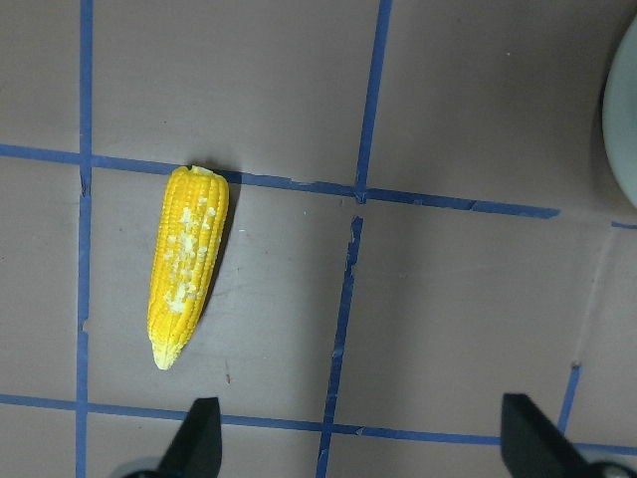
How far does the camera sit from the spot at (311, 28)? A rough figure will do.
About 15 inches from the camera.

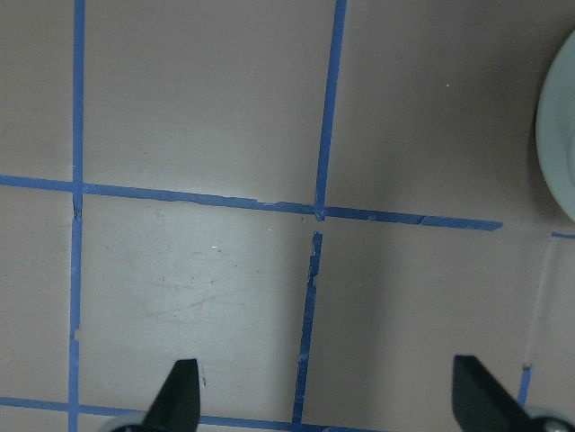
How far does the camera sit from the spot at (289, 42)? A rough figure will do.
About 15 inches from the camera.

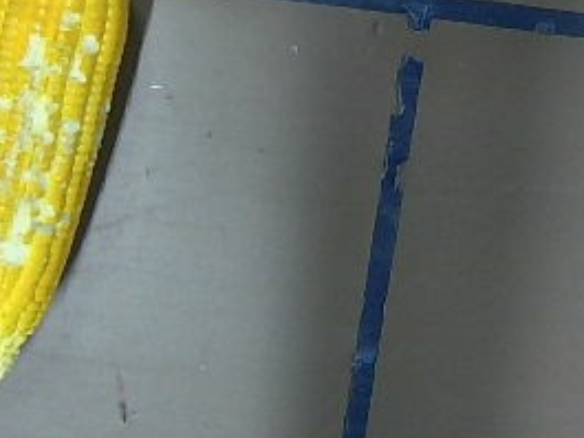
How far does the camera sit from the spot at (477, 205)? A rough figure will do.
About 17 inches from the camera.

